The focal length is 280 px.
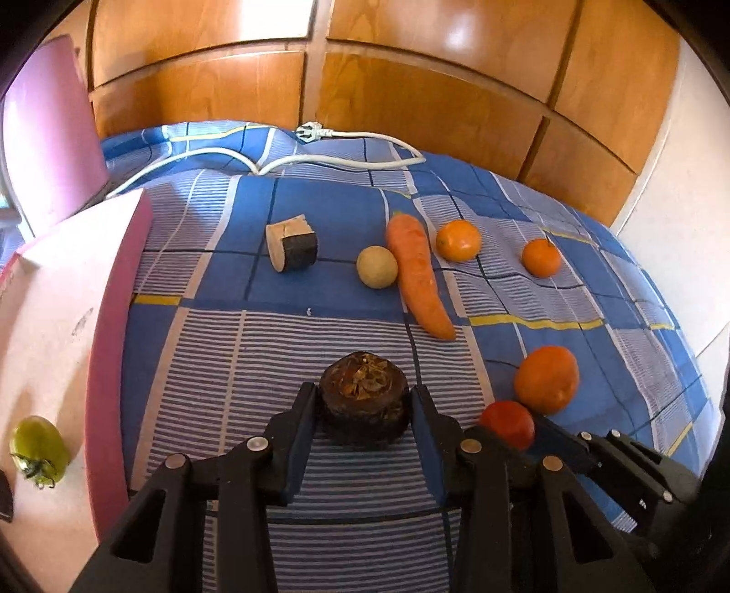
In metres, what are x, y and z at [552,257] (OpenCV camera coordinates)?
(0.173, -0.054, 0.208)

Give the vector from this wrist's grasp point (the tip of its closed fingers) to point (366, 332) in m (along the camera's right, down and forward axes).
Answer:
(0.002, -0.027, 0.024)

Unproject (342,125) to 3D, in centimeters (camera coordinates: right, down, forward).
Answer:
(-2.9, -27.9, 33.7)

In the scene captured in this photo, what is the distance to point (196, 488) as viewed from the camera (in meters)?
0.061

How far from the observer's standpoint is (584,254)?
29.1 centimetres

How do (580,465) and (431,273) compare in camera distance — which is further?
(431,273)

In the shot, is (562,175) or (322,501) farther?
(562,175)

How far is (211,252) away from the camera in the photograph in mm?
172

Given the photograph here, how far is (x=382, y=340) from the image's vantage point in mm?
153

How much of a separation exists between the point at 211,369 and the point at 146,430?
46 millimetres

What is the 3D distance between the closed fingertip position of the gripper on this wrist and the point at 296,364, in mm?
34

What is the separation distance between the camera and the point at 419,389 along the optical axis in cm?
11.2

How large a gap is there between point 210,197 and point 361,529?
9.82 inches

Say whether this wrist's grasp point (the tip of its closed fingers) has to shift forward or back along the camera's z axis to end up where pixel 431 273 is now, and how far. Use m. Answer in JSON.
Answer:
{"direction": "forward", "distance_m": 0.040}

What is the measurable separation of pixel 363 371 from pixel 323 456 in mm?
40

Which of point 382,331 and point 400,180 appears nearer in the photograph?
point 382,331

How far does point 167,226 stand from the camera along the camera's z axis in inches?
7.12

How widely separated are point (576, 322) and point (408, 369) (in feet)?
0.583

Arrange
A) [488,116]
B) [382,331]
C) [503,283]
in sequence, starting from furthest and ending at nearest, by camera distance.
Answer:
1. [488,116]
2. [503,283]
3. [382,331]

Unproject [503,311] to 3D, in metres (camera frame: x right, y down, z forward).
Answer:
(0.102, -0.004, 0.186)

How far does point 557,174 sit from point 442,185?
0.352 metres

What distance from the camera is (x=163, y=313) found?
0.133 meters

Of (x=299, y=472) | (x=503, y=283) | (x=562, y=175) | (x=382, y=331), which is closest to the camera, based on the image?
(x=299, y=472)

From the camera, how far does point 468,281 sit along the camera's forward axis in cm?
20.1

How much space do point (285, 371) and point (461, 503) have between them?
0.097 metres

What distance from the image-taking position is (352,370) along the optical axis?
0.373 feet

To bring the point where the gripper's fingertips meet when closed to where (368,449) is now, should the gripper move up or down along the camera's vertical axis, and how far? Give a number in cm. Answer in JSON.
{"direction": "down", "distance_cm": 2.3}
